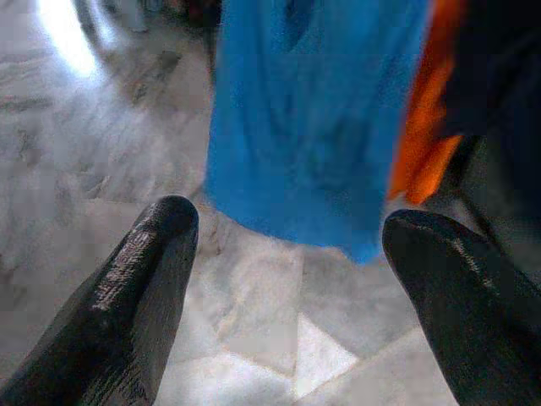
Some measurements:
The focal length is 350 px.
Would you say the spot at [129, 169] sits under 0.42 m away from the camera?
No.
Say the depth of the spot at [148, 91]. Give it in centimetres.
128.3
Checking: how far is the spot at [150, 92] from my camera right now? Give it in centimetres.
128.1
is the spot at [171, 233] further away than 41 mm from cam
Yes.
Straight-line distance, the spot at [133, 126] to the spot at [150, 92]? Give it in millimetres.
196
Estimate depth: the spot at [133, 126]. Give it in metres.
1.158
